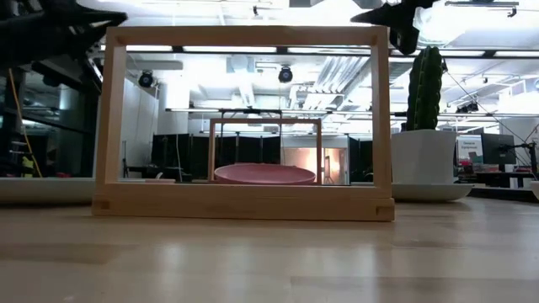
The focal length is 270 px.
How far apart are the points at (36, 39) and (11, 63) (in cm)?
6.1
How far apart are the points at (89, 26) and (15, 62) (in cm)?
11.9
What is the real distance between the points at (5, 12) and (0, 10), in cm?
0.5
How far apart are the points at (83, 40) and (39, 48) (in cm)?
5.9
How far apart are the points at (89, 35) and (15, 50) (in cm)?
9.7
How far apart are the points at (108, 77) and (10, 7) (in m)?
0.143
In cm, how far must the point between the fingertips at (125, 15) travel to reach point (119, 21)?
1.3
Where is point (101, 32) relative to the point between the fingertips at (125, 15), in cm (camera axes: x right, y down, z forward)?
-2.8, 2.7, -0.7
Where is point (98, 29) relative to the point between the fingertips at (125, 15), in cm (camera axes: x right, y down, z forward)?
-3.0, 2.4, -1.1
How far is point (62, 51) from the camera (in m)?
0.377
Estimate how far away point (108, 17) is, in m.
0.368
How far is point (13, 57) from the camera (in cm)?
36.9
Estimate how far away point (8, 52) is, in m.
0.363
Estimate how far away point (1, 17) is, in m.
0.379
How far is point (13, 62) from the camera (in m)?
0.378
